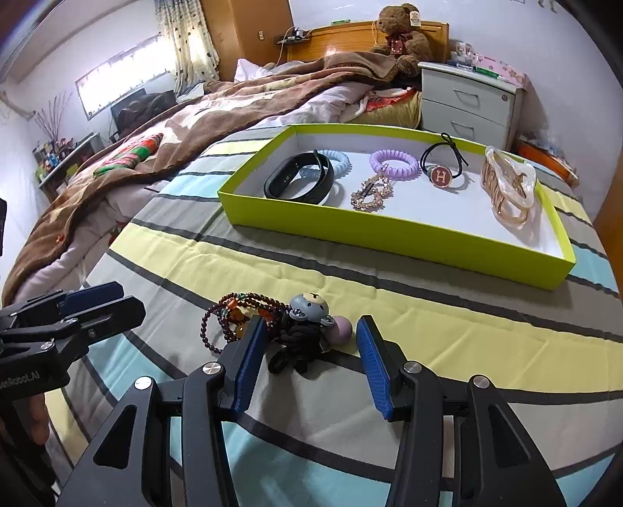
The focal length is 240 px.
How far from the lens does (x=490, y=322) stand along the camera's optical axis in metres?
0.11

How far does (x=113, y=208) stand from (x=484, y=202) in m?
0.69

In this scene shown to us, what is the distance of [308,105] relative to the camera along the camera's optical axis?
572mm

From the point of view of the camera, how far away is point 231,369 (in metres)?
0.08

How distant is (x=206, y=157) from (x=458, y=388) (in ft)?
1.30

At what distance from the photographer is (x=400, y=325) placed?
12.2 cm

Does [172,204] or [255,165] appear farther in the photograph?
[172,204]

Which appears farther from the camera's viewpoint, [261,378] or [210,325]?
[210,325]

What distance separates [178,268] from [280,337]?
0.374 ft

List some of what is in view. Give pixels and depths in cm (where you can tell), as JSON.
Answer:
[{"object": "grey cartoon charm", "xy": [308, 309], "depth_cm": 11.5}, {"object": "H-button tie", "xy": [441, 175]}, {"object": "black wristband", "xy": [300, 182], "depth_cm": 21.8}, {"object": "lime-green box", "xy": [389, 232], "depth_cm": 13.7}]

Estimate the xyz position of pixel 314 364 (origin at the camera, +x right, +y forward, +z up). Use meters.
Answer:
(0.002, 0.117, -0.053)

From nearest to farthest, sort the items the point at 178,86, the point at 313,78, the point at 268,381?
the point at 268,381 → the point at 313,78 → the point at 178,86

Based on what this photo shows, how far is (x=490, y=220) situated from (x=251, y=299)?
0.20 metres

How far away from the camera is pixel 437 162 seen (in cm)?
21.7

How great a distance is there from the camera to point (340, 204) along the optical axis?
189mm

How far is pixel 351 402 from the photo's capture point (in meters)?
0.10

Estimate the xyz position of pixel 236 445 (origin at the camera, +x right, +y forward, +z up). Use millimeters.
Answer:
(-37, 91, -93)

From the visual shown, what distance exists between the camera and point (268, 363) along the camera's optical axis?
4.72 inches
